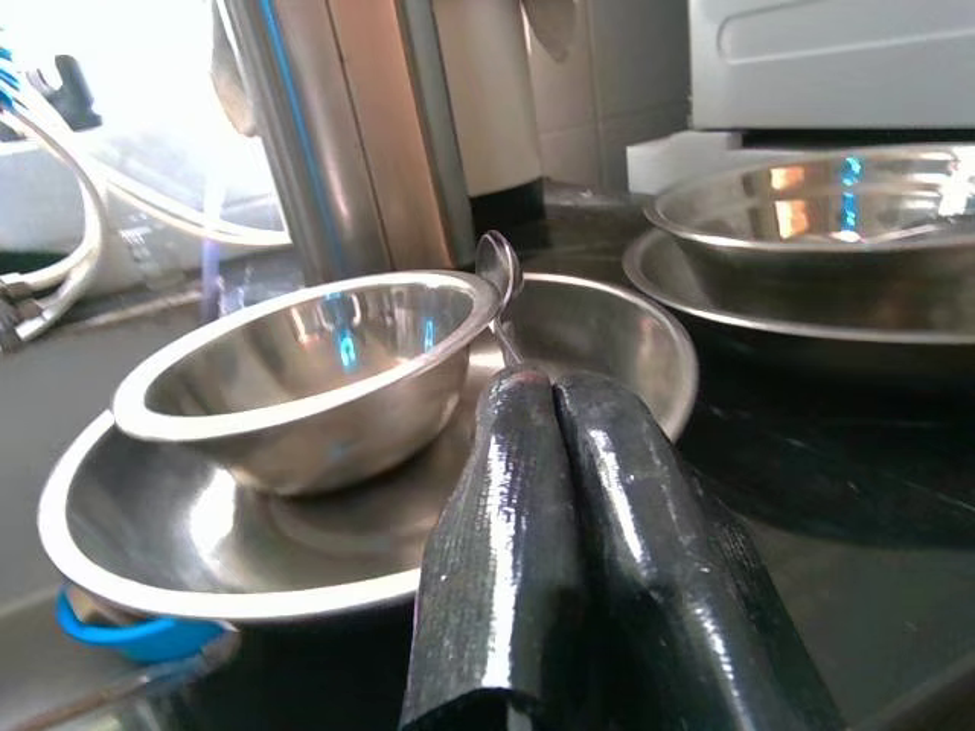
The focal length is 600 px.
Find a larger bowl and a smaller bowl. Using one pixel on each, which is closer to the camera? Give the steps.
Larger bowl: at (154, 529), depth ≈ 16.6 cm
Smaller bowl: at (354, 358), depth ≈ 22.3 cm
Comparison: 16.6 < 22.3
Closer: larger bowl
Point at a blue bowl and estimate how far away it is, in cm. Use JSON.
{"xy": [163, 638], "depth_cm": 13.5}
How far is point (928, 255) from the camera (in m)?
0.17
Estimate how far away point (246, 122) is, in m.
0.40
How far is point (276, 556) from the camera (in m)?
0.17
